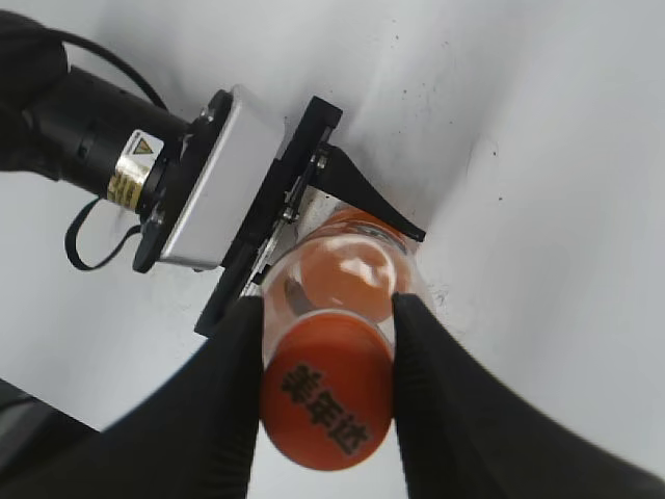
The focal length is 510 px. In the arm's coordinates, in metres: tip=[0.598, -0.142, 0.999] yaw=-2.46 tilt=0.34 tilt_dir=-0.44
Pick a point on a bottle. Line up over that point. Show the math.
Bottle: pixel (328, 330)
Where the gripper would land: (330, 337)
Error right in the image ≈ 0.001 m
Error up in the image ≈ 0.004 m
Image right, in the arm's axes = (cos(yaw), sin(yaw)) = (cos(-2.46), sin(-2.46)) = (-0.777, -0.630)
Image up, in the arm's axes = (-sin(yaw), cos(yaw)) = (0.630, -0.777)
Move = error right · image right + error up · image up = 0.001 · (-0.777, -0.630) + 0.004 · (0.630, -0.777) = (0.002, -0.004) m
Target = tip + move = (0.598, -0.142) + (0.002, -0.004) = (0.600, -0.146) m
Length of the move = √(0.002² + (-0.004)²) = 0.004 m
Lined up to begin with (within 0.02 m)? 0.004 < 0.02, so yes
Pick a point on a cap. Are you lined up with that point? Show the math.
Cap: pixel (326, 390)
Where the gripper would land: (330, 337)
Error right in the image ≈ 0.001 m
Error up in the image ≈ -0.006 m
Image right, in the arm's axes = (cos(yaw), sin(yaw)) = (cos(-2.46), sin(-2.46)) = (-0.777, -0.630)
Image up, in the arm's axes = (-sin(yaw), cos(yaw)) = (0.630, -0.777)
Move = error right · image right + error up · image up = 0.001 · (-0.777, -0.630) + (-0.006) · (0.630, -0.777) = (-0.005, 0.004) m
Target = tip + move = (0.598, -0.142) + (-0.005, 0.004) = (0.593, -0.138) m
Length of the move = √((-0.005)² + 0.004²) = 0.006 m
Lined up (within 0.02 m)? 0.006 < 0.02, so yes
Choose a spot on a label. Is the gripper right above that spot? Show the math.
Label: pixel (141, 150)
Where the gripper would land: (330, 337)
Error right in the image ≈ -0.108 m
Error up in the image ≈ 0.049 m
Image right, in the arm's axes = (cos(yaw), sin(yaw)) = (cos(-2.46), sin(-2.46)) = (-0.777, -0.630)
Image up, in the arm's axes = (-sin(yaw), cos(yaw)) = (0.630, -0.777)
Move = error right · image right + error up · image up = -0.108 · (-0.777, -0.630) + 0.049 · (0.630, -0.777) = (0.115, 0.030) m
Target = tip + move = (0.598, -0.142) + (0.115, 0.030) = (0.713, -0.112) m
Length of the move = √(0.115² + 0.030²) = 0.119 m
Lined up (within 0.02 m)? 0.119 ≥ 0.02, so no
